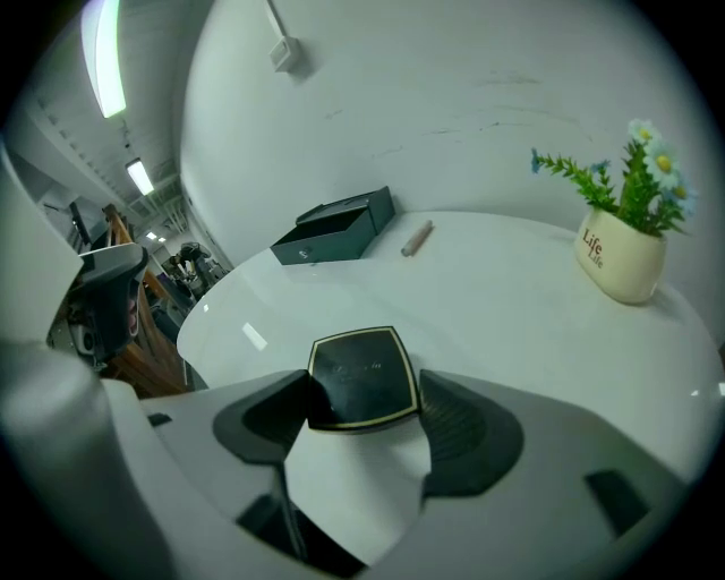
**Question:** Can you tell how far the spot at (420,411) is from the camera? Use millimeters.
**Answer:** 78 mm

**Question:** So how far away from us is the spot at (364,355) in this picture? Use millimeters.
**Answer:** 99 mm

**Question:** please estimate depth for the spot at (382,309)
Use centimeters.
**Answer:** 19.7 cm

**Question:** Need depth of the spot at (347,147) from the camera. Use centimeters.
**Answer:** 39.7 cm

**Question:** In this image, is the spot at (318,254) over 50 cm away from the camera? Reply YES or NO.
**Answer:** NO

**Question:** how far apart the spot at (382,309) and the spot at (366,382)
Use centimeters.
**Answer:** 11.5 cm

